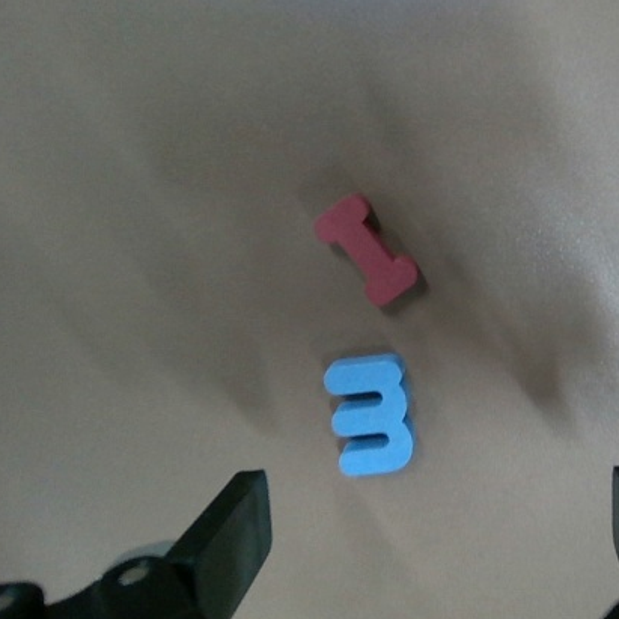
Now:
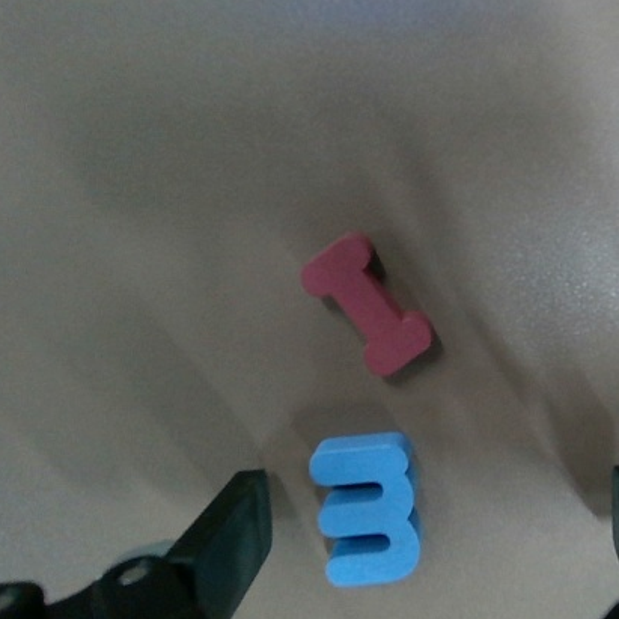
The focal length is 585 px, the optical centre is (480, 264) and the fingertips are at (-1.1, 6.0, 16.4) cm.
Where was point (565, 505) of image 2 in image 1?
[529, 412]
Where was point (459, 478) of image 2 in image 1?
[443, 387]
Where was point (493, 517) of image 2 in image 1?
[472, 420]
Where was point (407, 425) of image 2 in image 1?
[400, 345]
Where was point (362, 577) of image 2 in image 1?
[367, 468]
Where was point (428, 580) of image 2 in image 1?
[420, 470]
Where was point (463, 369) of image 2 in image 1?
[443, 301]
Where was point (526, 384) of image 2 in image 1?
[496, 314]
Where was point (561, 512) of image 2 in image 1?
[526, 419]
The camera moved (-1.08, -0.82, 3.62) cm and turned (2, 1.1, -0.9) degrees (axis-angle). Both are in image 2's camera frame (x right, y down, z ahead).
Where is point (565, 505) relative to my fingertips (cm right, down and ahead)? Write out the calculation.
Match in image 1: (529, 412)
Lens distortion: small
Corrected for the turn = (529, 412) rotated by (-2, -1.1, 0.9) degrees = (516, 434)
Shift in y = 434 - 505 = -71 px
Pixels from centre = 434 - 264 = 170 px
Depth = (focal length * move down - pixels from centre * move ahead) / shift = (585 * (-0.82) - 170 * 3.62) / (-71) = (-479.7 - 615.4) / (-71) = -1095.1 / (-71) = 15.4 cm
Right of the camera = (x - centre x) * depth / focal length = (565 - 480) * 15.4 / 585 = 2.2 cm
Down from the camera = (y - centre y) * depth / focal length = (505 - 264) * 15.4 / 585 = 6.3 cm
Offset = (right, down, depth) - fingertips = (2.2, 6.3, 15.4) - (-1.1, 6.0, 16.4) = (3.3, 0.3, -1.0) cm
Between the fingers? maybe
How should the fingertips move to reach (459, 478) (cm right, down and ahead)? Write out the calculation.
Match in image 1: (443, 387)
Lens distortion: small
Corrected for the turn = (443, 387) rotated by (-2, -1.1, 0.9) degrees = (429, 408)
Shift in y = 408 - 478 = -70 px
Pixels from centre = 408 - 264 = 144 px
Depth = (focal length * move down - pixels from centre * move ahead) / shift = (585 * (-0.82) - 144 * 3.62) / (-70) = (-479.7 - 521.28) / (-70) = -1000.98 / (-70) = 14.3 cm
Right of the camera = (x - centre x) * depth / focal length = (459 - 480) * 14.3 / 585 = -0.5 cm
Down from the camera = (y - centre y) * depth / focal length = (478 - 264) * 14.3 / 585 = 5.2 cm
Offset = (right, down, depth) - fingertips = (-0.5, 5.2, 14.3) - (-1.1, 6.0, 16.4) = (0.6, -0.8, -2.1) cm
Between the fingers? yes
